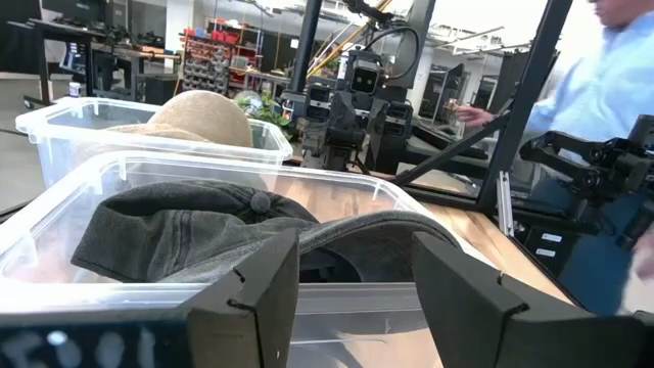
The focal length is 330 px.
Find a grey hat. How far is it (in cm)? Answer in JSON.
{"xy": [174, 231], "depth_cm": 19.8}
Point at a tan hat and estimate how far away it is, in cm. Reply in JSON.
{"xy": [200, 117], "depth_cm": 38.1}
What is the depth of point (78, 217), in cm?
19.6
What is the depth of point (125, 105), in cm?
42.0
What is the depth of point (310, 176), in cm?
30.5
